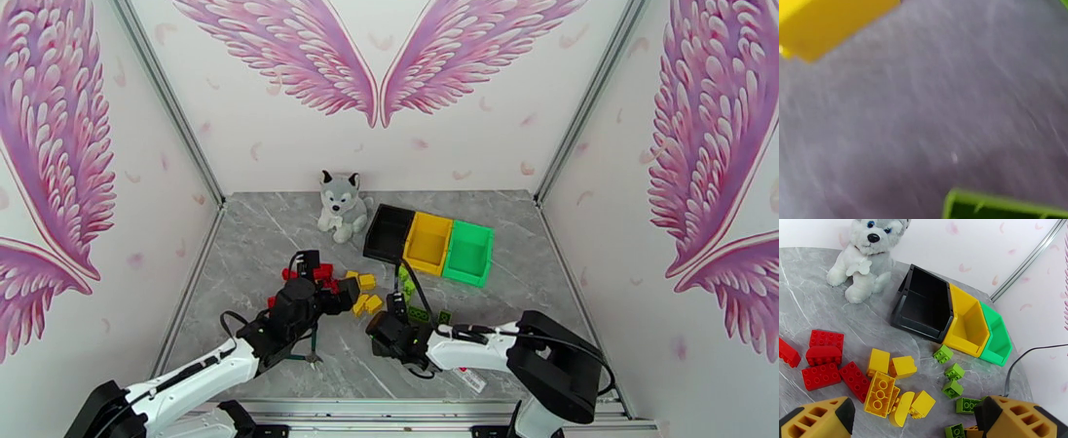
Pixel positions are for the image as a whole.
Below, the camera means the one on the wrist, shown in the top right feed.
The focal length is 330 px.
Prompt: Estimate the camera's range to the point at (858, 23). Tell me briefly.
Response: Roughly 10.6 centimeters from the viewpoint.

Prompt: Estimate depth: the point at (986, 112). Tell me briefly.
Response: 10.0 centimeters, roughly.

Prompt: Work out how far the point at (792, 167) is from the camera's viewpoint. Tell me briefly.
Response: 10.7 centimeters, roughly.

